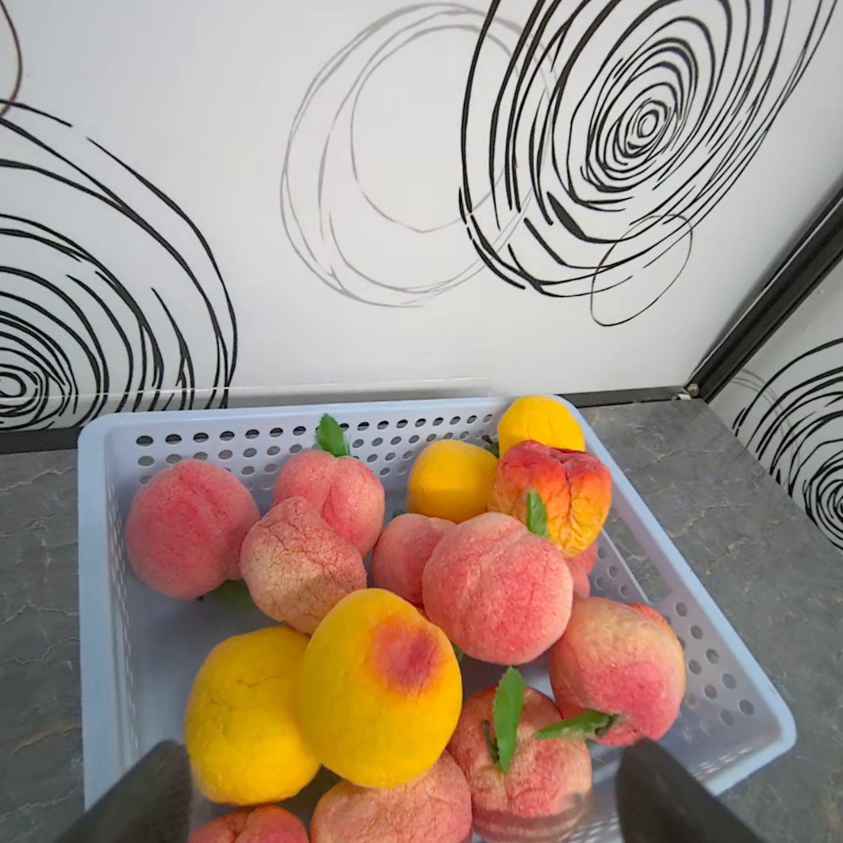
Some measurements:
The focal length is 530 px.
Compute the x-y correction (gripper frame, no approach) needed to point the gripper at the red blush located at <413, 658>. 0.005 meters to the right; 0.073 meters down
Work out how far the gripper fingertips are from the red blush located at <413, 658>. 0.118 meters
